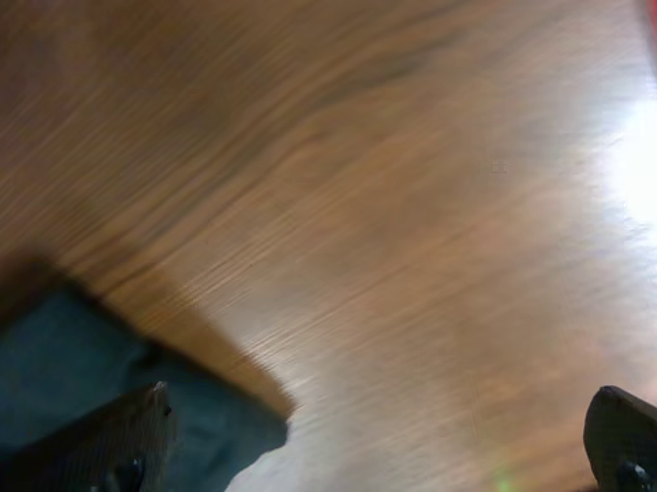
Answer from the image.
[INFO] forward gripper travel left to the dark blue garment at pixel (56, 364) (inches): 4.9
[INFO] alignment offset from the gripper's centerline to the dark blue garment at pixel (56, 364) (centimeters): left by 18.2, down by 9.3
